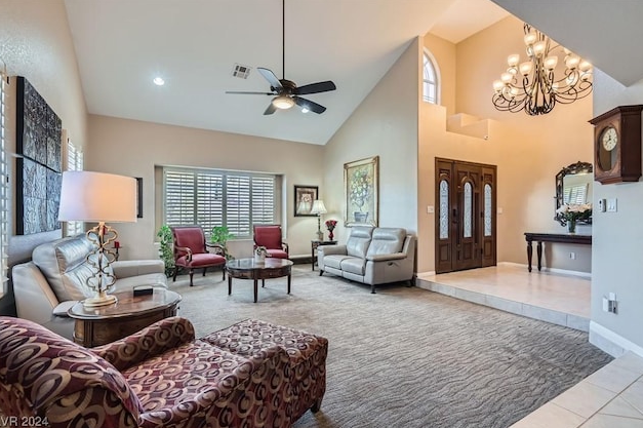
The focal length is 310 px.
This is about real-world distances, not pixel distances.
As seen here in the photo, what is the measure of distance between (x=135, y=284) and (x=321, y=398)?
7.87ft

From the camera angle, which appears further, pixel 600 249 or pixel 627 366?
pixel 600 249

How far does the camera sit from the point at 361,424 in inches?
71.7

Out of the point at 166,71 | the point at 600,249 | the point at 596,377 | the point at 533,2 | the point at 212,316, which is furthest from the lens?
the point at 166,71

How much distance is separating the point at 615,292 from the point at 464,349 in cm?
139

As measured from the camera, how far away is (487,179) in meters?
6.32

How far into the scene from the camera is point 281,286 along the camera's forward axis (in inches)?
206

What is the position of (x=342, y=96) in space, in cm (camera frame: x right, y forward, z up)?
(42, 642, 240)

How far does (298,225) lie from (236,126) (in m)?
2.70

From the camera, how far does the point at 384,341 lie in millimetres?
3011

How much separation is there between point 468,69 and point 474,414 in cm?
703

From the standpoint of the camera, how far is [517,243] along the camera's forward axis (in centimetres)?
647

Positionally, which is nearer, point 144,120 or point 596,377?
point 596,377

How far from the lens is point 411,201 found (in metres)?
5.48

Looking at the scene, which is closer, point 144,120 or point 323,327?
point 323,327

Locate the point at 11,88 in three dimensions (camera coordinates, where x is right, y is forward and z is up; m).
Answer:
(-2.26, 2.25, 0.91)

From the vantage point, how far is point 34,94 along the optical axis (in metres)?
2.58

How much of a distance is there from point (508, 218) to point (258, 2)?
610cm

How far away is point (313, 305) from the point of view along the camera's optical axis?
165 inches

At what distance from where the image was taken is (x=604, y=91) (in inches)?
113

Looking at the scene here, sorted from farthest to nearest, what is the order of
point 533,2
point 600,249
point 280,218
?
point 280,218
point 600,249
point 533,2

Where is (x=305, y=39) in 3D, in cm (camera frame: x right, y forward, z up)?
(-27, 502, 280)

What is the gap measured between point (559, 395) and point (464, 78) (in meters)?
6.67
